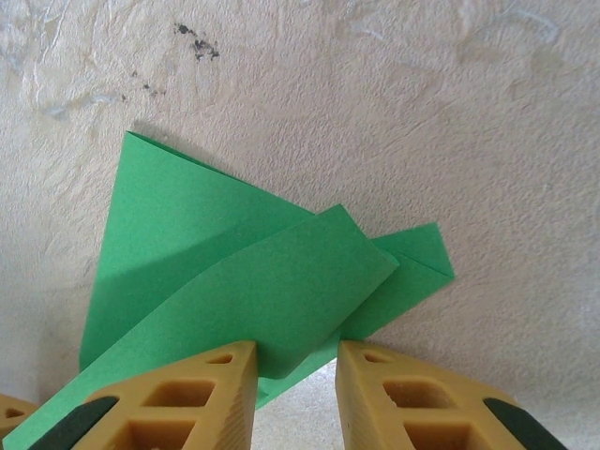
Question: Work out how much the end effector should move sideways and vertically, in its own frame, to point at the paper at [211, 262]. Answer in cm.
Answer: left 2.3 / up 2.1

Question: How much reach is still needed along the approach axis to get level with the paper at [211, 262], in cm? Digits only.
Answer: 1.1

